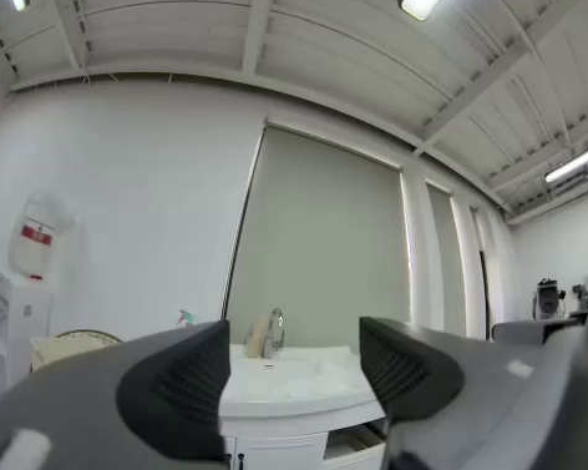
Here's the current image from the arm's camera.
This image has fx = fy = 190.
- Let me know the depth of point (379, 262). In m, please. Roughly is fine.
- about 1.4 m
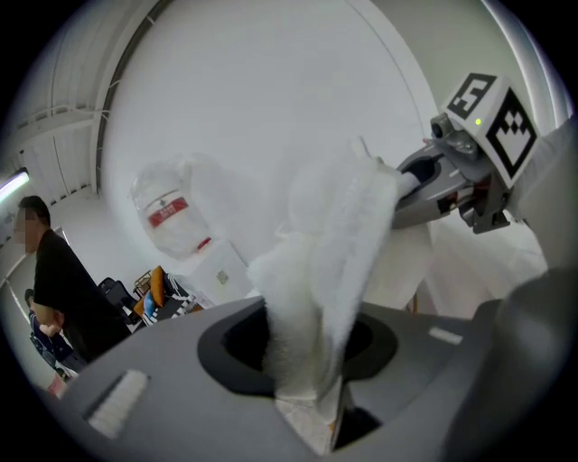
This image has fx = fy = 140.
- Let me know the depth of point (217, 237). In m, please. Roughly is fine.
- about 0.7 m
